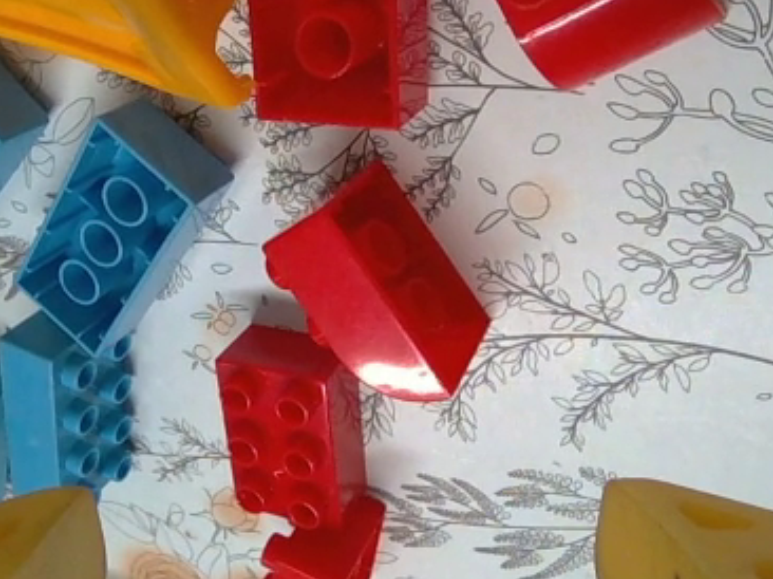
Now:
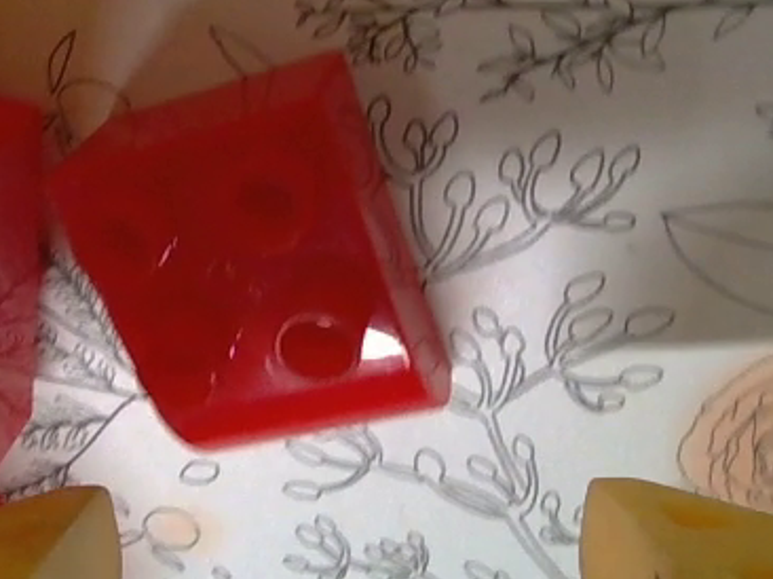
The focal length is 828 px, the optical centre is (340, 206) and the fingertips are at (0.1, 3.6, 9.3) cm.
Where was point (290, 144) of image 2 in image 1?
out of view
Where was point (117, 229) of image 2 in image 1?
out of view
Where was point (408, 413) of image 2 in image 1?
[702, 29]
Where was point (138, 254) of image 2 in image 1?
out of view
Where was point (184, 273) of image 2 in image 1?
out of view
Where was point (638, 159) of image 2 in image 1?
out of view
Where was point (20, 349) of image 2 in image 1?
[418, 64]
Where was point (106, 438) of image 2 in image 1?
[477, 126]
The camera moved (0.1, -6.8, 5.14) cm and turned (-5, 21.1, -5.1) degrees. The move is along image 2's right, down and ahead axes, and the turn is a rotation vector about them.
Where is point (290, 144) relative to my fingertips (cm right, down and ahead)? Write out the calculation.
Match in image 1: out of view, so can't triangulate
Estimated depth: about 8.1 cm
Right of the camera = (x - centre x) * depth / focal length = (290 - 340) * 8.1 / 828 = -0.5 cm
Down from the camera = (y - centre y) * depth / focal length = (144 - 206) * 8.1 / 828 = -0.6 cm
From the fingertips = (right, down, depth) - fingertips = (-0.5, -0.6, 8.1) - (0.1, 3.6, 9.3) = (-0.6, -4.2, -1.2) cm
Is that point where the fingertips would close? no
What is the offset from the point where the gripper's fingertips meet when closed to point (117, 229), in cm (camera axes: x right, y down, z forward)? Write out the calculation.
Match in image 1: out of view, so can't triangulate
Estimated depth: about 8.6 cm
Right of the camera = (x - centre x) * depth / focal length = (117 - 340) * 8.6 / 828 = -2.3 cm
Down from the camera = (y - centre y) * depth / focal length = (229 - 206) * 8.6 / 828 = 0.2 cm
From the fingertips = (right, down, depth) - fingertips = (-2.3, 0.2, 8.6) - (0.1, 3.6, 9.3) = (-2.4, -3.4, -0.7) cm
Is that point where the fingertips would close? no
